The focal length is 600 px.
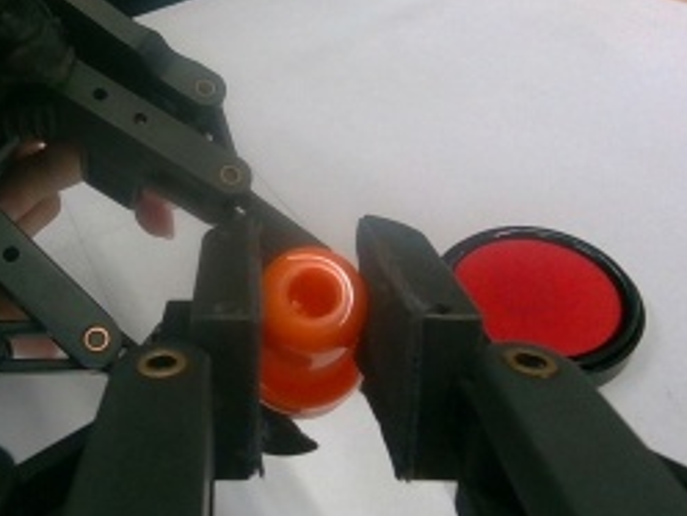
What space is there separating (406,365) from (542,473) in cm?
2.4

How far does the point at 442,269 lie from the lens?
90 millimetres

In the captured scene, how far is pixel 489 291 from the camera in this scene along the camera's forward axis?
225mm

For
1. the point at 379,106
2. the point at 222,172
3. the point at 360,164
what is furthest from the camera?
the point at 379,106

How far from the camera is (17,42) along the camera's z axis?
106 millimetres

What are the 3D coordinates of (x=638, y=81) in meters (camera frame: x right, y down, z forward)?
(0.155, -0.095, 0.341)

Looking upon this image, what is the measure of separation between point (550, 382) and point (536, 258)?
0.171 meters

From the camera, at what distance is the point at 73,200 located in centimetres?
29.5

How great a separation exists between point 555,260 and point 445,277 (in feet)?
0.523

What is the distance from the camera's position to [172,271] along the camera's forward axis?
255 millimetres

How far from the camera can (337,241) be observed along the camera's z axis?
0.868ft

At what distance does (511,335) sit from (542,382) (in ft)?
0.474

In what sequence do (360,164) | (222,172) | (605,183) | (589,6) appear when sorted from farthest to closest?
(589,6)
(360,164)
(605,183)
(222,172)

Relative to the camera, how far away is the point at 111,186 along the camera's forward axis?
0.479 feet

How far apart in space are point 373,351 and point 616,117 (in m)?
0.273

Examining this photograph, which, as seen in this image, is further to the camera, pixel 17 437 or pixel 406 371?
pixel 17 437

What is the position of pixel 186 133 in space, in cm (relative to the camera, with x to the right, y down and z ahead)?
(-3.4, -2.7, 12.7)

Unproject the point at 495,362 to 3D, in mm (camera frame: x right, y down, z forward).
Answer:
(17, 12, 74)

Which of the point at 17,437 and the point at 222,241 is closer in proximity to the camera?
the point at 222,241

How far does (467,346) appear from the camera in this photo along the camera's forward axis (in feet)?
0.256

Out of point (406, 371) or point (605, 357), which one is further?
point (605, 357)

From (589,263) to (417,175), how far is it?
9.1 centimetres

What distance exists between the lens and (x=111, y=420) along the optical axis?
58 mm
